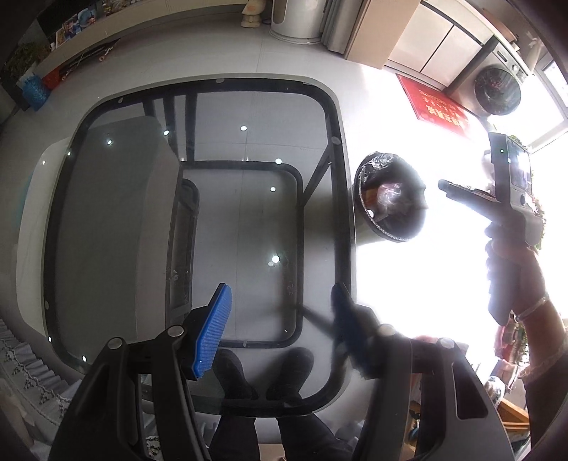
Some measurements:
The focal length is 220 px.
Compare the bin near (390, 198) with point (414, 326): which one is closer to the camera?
The bin near (390, 198) sits closer.
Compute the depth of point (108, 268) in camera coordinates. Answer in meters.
Approximately 0.331 meters.
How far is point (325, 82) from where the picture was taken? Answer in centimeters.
Looks like 97.9 centimeters.
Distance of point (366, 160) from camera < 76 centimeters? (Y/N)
Y
